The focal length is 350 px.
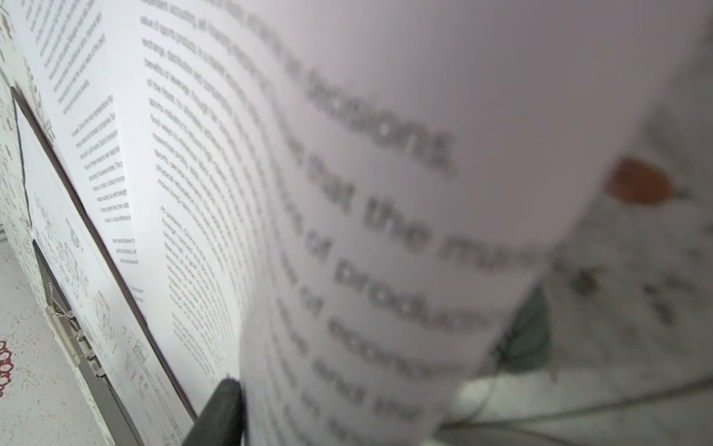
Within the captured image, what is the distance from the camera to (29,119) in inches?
8.30

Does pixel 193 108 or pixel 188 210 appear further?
pixel 188 210

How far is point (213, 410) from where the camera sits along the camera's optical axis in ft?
0.254

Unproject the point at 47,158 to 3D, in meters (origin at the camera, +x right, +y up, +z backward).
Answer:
(-0.218, 0.042, -0.210)

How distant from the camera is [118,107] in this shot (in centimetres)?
12.4

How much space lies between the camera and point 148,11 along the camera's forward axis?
0.293 ft

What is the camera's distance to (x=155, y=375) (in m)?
0.226

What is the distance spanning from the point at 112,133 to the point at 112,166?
2.0 cm

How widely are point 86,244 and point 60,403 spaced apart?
0.723 metres

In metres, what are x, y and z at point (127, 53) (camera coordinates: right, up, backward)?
(-0.079, 0.055, -0.105)

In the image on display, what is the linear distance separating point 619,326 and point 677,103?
0.030m

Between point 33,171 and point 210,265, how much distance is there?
0.843 ft

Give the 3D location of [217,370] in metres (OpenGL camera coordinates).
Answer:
(-0.066, -0.065, -0.159)

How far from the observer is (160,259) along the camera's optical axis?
155 mm

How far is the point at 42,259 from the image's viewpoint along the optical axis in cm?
36.3

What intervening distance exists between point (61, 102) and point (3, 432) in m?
0.826

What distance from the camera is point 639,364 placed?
0.198 ft

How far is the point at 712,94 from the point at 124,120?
0.157m

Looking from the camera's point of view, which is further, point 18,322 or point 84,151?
point 18,322

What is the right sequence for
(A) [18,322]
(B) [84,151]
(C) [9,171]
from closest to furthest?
1. (B) [84,151]
2. (C) [9,171]
3. (A) [18,322]

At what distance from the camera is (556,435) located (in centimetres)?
7.3

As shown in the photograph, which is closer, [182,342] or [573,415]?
[573,415]

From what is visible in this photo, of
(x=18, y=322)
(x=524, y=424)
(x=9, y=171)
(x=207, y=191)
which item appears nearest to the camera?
(x=524, y=424)
